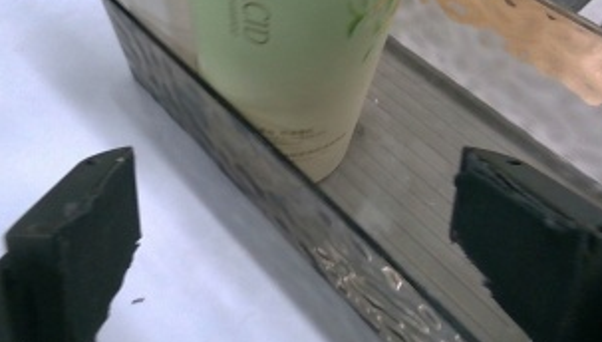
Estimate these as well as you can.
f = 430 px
Q: From the camera's point of view, is the spot at pixel 487,80 more than 20 cm away?
A: Yes.
Q: From the camera's point of view, is the spot at pixel 547,285 more than 10 cm away?
A: No.
Q: From the camera's point of view, is the spot at pixel 235,251 more than 40 cm away?
A: No.
Q: From the camera's point of view, is the spot at pixel 191,120 more than 40 cm away?
A: No.
